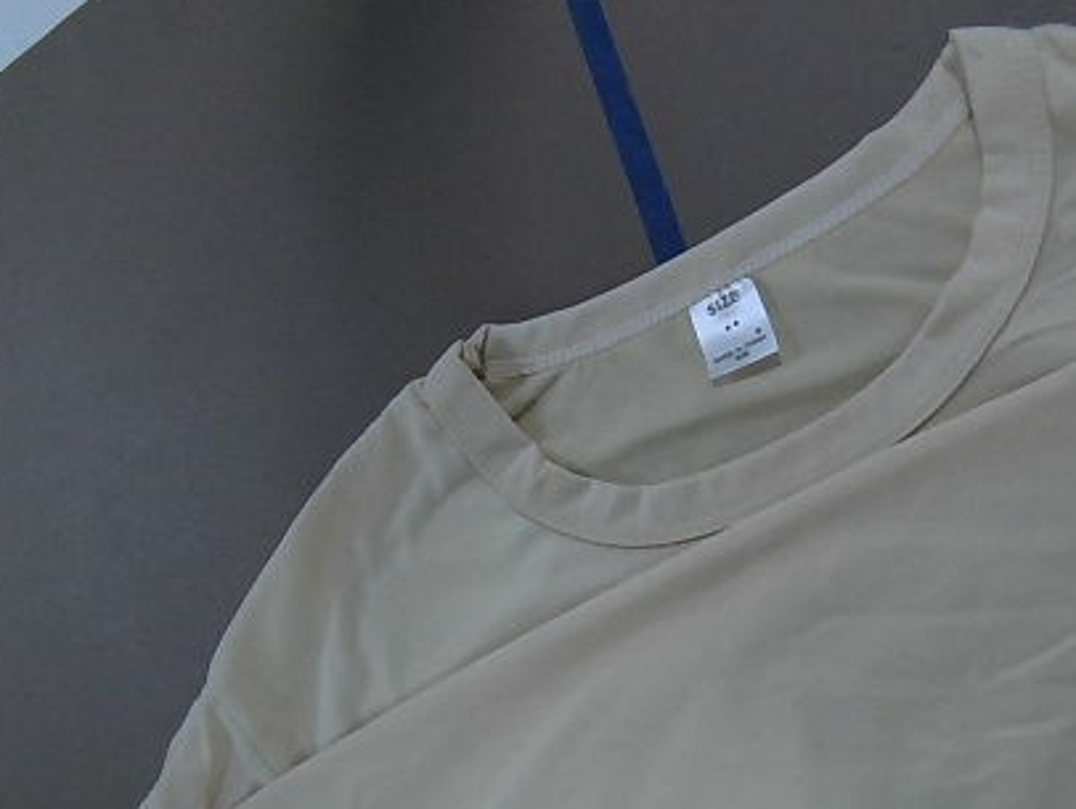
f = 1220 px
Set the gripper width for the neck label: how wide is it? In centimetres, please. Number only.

2.1

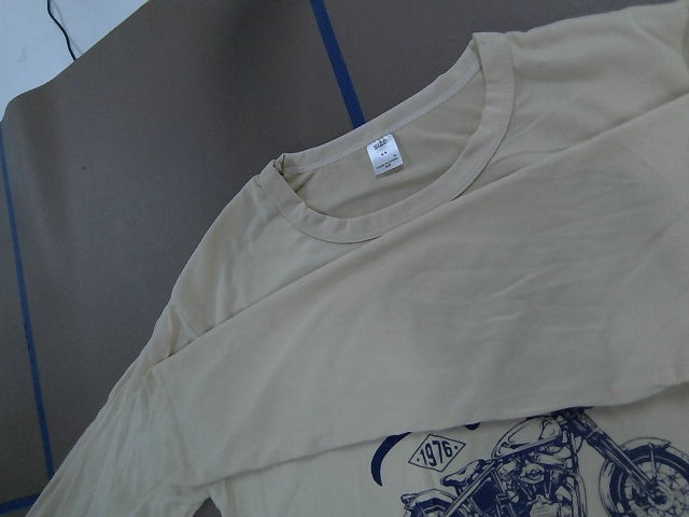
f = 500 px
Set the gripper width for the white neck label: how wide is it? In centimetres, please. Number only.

2.0

